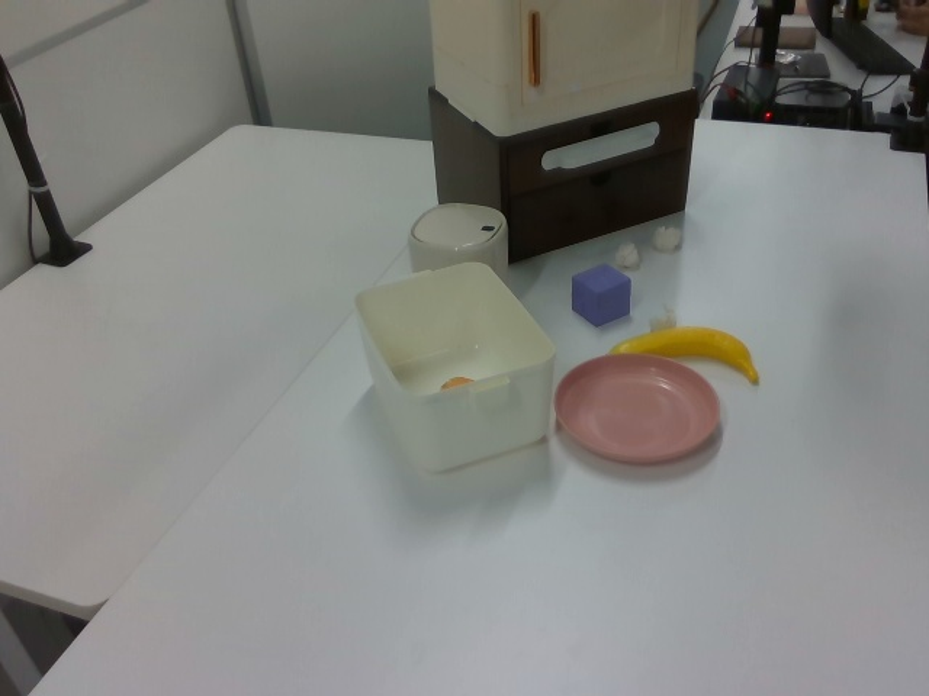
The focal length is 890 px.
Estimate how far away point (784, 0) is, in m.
1.119
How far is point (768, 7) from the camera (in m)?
1.040
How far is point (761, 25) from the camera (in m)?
1.060
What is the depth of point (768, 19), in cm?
105.0
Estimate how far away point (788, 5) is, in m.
1.119
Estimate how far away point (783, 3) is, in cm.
112.2
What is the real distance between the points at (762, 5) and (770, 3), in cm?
0.8
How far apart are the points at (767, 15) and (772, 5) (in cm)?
1.3
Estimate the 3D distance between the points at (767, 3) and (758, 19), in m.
0.020
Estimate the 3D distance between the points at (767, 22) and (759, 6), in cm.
2.0
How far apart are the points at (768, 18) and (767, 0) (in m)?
0.020
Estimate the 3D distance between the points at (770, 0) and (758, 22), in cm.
2.8
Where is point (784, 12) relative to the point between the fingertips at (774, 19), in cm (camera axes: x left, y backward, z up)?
-2.4, -3.1, 2.1
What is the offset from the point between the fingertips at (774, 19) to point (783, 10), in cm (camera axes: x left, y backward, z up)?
-2.2, -3.1, 2.2
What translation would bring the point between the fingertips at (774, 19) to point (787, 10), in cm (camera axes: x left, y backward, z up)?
-2.6, -2.8, 2.1
